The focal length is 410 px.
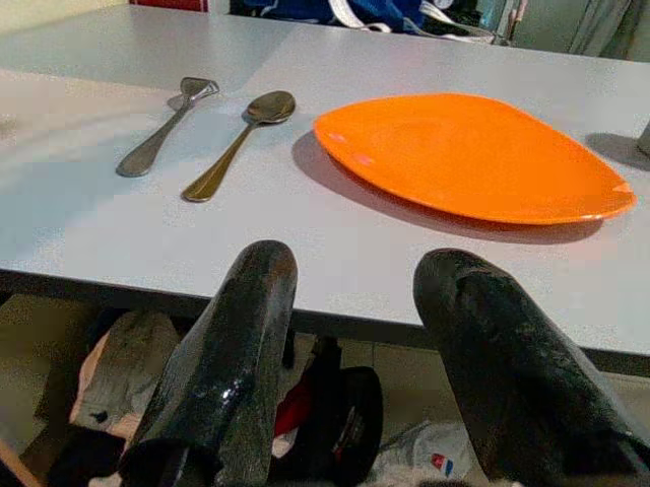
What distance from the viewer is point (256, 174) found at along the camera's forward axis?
0.287 meters

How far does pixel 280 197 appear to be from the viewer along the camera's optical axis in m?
0.266

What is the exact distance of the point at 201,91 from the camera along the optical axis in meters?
0.374

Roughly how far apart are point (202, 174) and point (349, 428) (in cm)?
63.0

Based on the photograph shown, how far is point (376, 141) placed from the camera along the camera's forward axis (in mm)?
338

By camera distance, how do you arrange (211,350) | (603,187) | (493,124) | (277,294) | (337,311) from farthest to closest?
1. (493,124)
2. (603,187)
3. (337,311)
4. (277,294)
5. (211,350)

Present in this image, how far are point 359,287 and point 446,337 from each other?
0.390 feet

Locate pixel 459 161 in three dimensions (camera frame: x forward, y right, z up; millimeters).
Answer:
(323, 106, 63)

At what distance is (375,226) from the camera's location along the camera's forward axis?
9.78 inches

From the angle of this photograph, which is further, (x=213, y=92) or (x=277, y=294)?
(x=213, y=92)

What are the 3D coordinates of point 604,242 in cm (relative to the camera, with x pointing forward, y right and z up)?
(25.5, 17.5, -0.1)

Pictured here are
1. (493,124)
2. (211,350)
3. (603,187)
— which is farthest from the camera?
(493,124)

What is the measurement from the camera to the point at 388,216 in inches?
10.17

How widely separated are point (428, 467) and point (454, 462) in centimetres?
5.7

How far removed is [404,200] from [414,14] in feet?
2.465

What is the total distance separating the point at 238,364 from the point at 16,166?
0.287m

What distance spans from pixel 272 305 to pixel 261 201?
19.0 centimetres

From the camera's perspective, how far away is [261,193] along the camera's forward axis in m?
0.268

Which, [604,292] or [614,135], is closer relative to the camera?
[604,292]

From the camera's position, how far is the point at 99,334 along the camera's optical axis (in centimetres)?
70.2

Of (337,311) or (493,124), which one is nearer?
(337,311)

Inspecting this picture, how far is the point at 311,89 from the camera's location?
0.438m

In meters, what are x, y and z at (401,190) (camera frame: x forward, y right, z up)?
(0.269, 0.050, 0.034)
